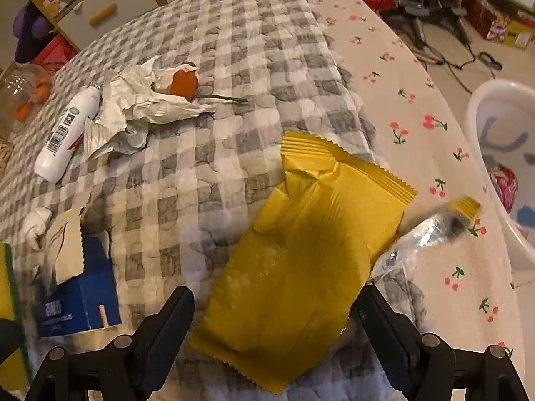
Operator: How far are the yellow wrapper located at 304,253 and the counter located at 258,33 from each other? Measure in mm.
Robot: 211 millimeters
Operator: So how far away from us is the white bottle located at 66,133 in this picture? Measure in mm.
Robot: 180 millimeters
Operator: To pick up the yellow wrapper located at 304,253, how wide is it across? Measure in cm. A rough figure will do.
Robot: 6 centimeters
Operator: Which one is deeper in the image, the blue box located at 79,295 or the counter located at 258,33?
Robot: The counter
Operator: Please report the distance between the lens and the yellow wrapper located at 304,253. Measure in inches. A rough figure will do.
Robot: 4 inches
